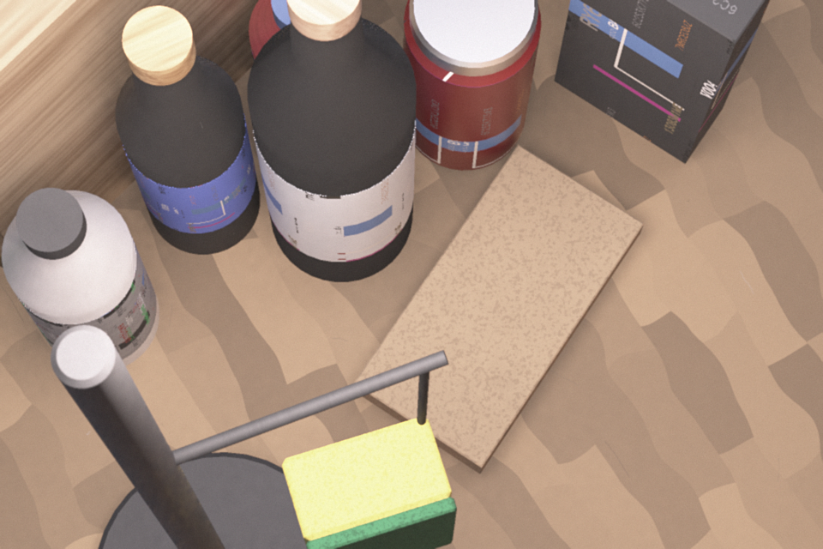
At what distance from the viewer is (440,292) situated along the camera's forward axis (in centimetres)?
109.1

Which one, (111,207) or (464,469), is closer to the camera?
(111,207)

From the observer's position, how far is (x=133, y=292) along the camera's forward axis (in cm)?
101.5

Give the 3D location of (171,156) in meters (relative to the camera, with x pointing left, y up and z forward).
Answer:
(0.111, 0.055, 0.973)

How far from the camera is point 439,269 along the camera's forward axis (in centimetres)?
109.4

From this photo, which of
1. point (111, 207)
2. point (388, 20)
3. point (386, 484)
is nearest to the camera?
point (386, 484)

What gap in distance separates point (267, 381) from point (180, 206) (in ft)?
0.382

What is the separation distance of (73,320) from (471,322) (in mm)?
213

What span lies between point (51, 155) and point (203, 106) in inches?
3.71

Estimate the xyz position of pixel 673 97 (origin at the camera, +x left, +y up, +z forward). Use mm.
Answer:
(-132, 89, 1062)

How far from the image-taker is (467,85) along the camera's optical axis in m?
1.002

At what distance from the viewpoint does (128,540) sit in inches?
41.79

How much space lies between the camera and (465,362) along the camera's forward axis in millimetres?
1081

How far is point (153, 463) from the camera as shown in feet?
2.359

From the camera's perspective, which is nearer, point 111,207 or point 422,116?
point 111,207

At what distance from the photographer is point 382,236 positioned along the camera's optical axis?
3.463 feet

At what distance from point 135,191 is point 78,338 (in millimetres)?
536

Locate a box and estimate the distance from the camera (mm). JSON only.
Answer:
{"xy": [502, 304], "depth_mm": 1090}
